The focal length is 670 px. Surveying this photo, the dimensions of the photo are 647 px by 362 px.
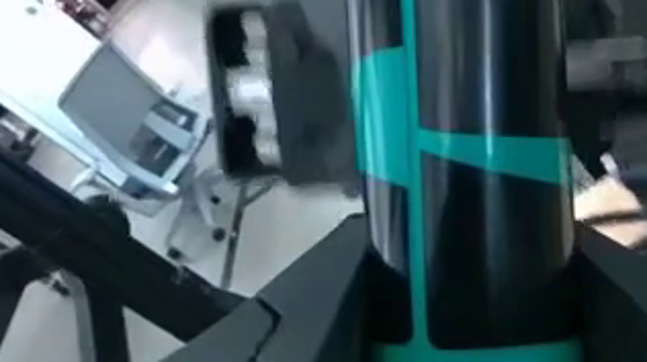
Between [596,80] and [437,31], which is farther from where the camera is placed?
[596,80]

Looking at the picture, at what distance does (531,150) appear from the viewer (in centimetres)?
8.8

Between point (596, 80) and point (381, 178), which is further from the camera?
point (596, 80)

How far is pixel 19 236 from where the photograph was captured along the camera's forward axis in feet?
1.50

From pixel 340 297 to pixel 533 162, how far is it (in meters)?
0.03

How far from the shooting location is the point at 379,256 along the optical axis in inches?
3.66

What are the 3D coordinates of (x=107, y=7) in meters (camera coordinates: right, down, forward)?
(-1.585, -1.302, 5.064)

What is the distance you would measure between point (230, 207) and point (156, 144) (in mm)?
479

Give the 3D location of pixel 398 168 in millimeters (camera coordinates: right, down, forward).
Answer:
(11, -2, 92)

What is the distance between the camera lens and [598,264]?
0.08 metres

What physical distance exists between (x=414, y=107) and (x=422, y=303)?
0.03 meters

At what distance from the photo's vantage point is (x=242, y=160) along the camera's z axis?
20.5 centimetres

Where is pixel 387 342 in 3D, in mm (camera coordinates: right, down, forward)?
(9, 22, 91)

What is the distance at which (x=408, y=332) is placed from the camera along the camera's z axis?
0.09 m

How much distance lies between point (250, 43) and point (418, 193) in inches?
5.01

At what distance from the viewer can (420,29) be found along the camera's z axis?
0.09 m

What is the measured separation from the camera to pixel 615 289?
0.254ft

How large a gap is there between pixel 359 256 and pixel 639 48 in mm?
138

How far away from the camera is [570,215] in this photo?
0.304 ft

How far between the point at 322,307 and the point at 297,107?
116mm
